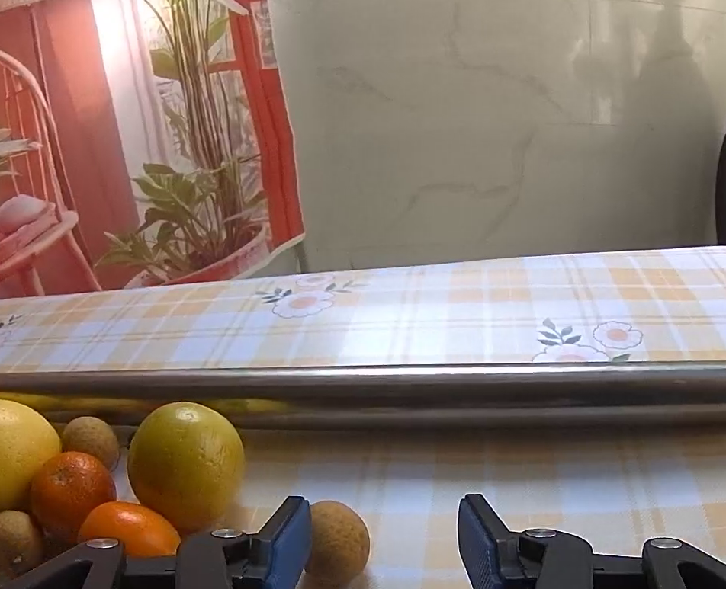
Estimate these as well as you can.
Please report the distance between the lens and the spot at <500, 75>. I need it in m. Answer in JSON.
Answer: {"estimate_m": 1.170}
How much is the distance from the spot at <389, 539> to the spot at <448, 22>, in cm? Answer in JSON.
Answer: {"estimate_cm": 117.7}
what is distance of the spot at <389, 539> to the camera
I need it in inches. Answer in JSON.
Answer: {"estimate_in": 7.4}
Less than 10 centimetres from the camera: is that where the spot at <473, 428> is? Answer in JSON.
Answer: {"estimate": false}
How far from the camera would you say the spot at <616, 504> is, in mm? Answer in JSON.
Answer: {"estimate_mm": 183}
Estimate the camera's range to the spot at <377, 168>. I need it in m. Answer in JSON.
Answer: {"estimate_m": 1.301}
